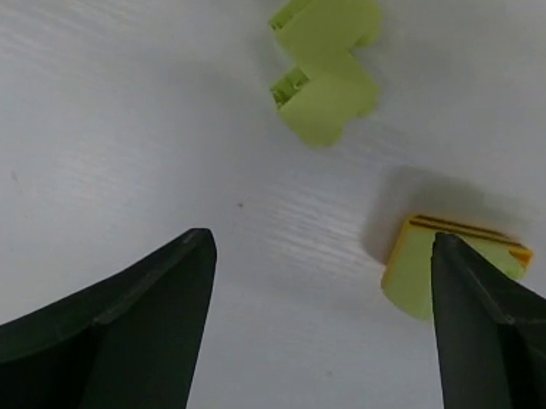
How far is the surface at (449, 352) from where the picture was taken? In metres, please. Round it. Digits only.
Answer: 0.12
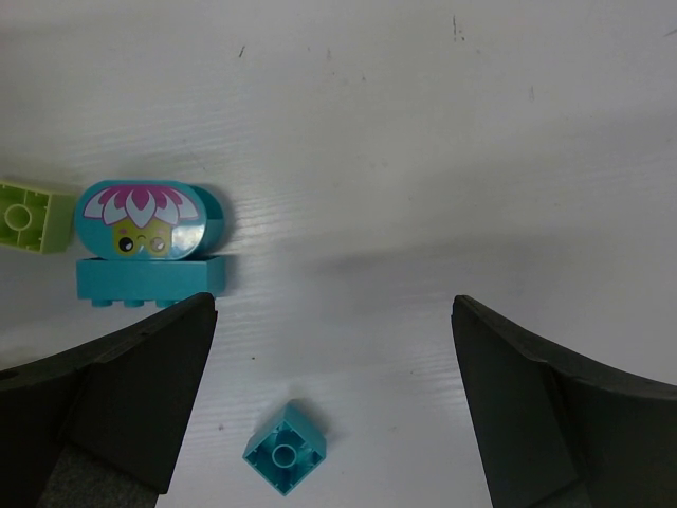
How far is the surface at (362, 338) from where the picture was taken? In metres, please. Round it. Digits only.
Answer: 0.24
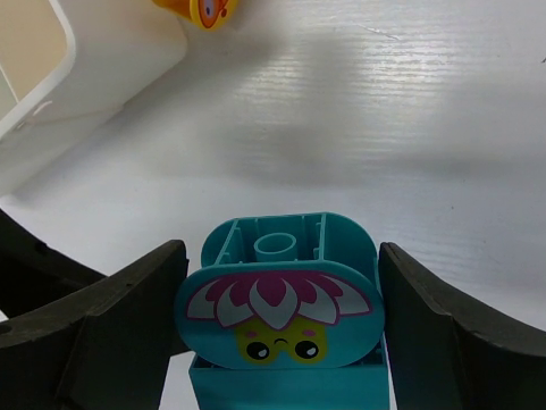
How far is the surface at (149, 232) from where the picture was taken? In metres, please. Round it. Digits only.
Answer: 0.34
